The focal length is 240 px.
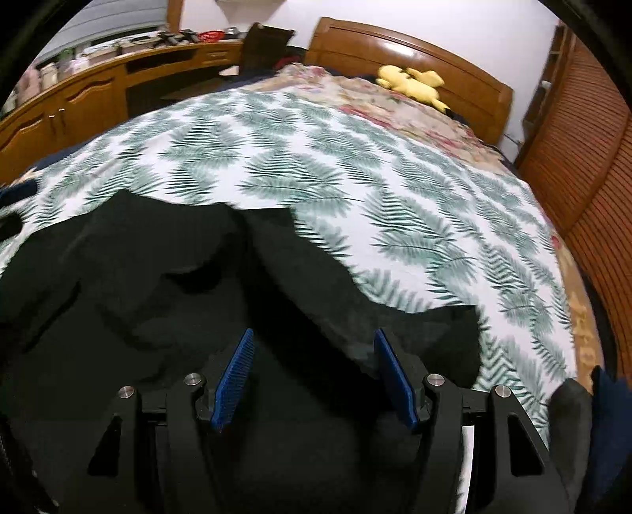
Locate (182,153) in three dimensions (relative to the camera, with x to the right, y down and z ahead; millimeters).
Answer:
(-286, -254, 427)

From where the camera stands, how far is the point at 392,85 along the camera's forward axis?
1.10 metres

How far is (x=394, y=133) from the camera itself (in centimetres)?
78.2

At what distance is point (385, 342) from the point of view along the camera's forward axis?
0.11 m

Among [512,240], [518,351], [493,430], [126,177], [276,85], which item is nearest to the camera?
[493,430]

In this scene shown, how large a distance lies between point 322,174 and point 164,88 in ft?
3.69

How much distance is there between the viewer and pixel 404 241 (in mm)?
376

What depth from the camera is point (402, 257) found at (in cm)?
35.1

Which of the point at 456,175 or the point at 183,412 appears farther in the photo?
the point at 456,175

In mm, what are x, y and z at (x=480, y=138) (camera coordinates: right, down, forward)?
(1049, -869, 1186)

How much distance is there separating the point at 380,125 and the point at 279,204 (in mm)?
739

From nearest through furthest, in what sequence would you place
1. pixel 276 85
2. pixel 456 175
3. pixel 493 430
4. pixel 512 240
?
pixel 493 430 → pixel 512 240 → pixel 456 175 → pixel 276 85

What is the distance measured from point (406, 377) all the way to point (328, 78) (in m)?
1.59

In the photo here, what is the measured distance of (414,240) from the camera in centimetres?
38.3

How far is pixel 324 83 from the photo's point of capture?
43.46 inches

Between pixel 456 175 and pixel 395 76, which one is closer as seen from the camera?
pixel 456 175

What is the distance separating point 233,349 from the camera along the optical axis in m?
0.10

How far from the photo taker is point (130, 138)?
0.45 metres

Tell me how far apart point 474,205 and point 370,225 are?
360 mm

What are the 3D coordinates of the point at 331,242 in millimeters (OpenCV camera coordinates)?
(19, -41, 339)

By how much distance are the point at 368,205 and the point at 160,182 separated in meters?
0.37

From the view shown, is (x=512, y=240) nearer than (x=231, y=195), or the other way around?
(x=231, y=195)

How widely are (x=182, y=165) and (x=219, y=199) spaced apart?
5.87 inches
